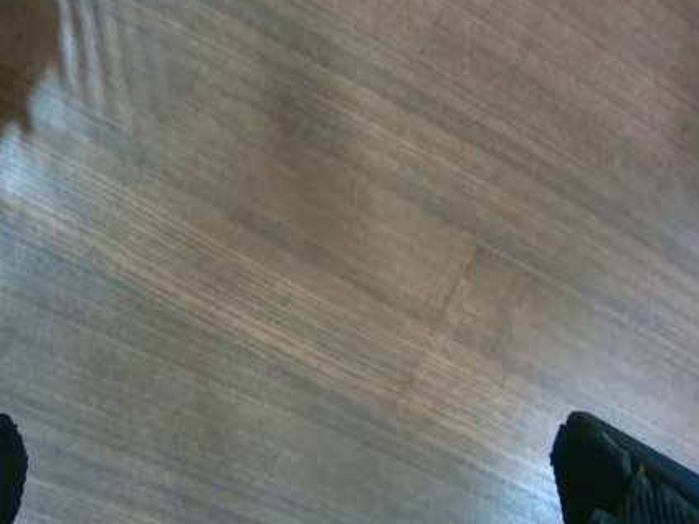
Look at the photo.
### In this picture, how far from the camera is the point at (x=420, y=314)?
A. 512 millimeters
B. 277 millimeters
B.

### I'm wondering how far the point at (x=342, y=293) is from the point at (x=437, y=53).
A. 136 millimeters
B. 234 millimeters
A.

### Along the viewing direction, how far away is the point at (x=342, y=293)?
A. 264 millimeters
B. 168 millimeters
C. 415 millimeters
A.

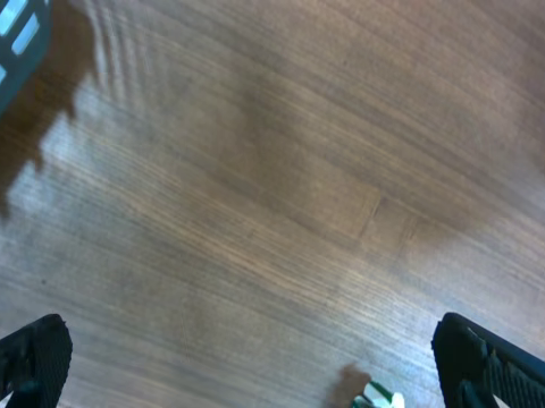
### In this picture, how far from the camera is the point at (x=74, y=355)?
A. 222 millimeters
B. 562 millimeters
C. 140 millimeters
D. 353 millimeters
A.

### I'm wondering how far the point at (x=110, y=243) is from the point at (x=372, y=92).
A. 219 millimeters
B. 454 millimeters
A.

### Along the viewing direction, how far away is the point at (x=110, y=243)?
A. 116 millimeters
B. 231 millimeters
B.

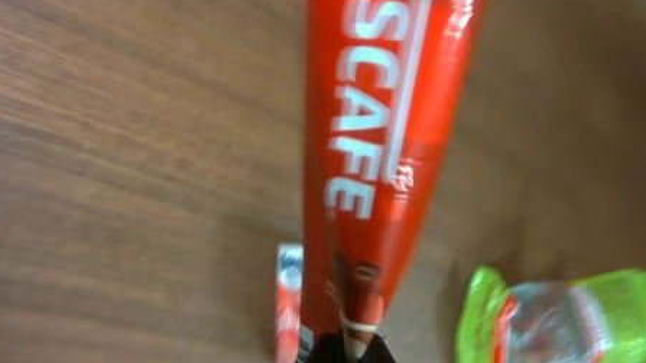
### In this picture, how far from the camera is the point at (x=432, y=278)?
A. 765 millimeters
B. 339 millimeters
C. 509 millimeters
B.

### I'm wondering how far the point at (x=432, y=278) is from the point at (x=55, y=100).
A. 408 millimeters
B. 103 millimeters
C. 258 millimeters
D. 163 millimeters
C.

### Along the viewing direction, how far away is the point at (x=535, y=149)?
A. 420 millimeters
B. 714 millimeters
A.

